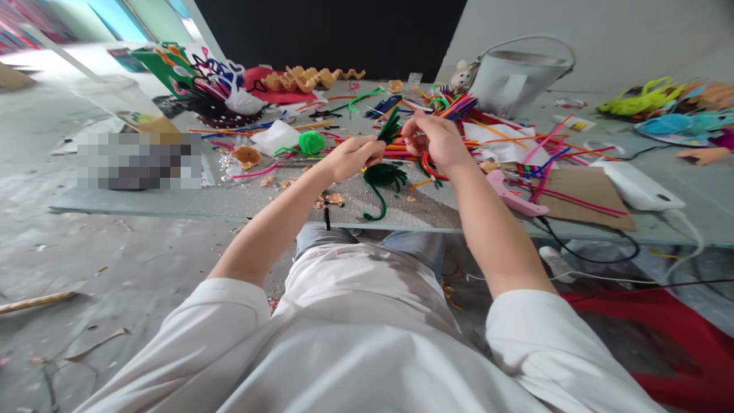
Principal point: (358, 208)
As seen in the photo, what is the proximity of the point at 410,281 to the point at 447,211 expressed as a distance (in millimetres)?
203

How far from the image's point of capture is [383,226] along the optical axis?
0.991 ft

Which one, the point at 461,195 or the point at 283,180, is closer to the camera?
the point at 461,195

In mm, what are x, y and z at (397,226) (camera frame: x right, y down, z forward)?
(66, 41, 303)

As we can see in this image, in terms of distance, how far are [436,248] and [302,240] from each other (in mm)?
418

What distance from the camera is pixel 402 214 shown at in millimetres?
317

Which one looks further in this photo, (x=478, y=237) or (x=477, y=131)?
(x=477, y=131)

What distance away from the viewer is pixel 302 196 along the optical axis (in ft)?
0.85

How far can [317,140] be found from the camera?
0.39 metres

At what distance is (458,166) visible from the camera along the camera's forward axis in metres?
0.25

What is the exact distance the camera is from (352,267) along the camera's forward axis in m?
0.37

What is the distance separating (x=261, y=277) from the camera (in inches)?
10.08

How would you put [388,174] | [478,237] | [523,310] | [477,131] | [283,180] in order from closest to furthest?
[523,310]
[478,237]
[388,174]
[283,180]
[477,131]

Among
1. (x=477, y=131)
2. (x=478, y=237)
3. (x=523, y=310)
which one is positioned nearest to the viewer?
(x=523, y=310)

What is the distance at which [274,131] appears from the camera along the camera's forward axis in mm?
439

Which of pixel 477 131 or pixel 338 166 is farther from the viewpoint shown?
pixel 477 131

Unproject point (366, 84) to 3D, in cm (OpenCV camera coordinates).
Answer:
(3.2, -63.5, 70.0)

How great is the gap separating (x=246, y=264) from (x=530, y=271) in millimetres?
379

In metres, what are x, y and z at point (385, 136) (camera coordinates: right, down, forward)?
(0.039, -0.136, 0.260)

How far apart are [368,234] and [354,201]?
2.928 ft

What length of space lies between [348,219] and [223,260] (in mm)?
188

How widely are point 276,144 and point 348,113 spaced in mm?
277

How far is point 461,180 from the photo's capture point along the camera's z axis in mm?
259
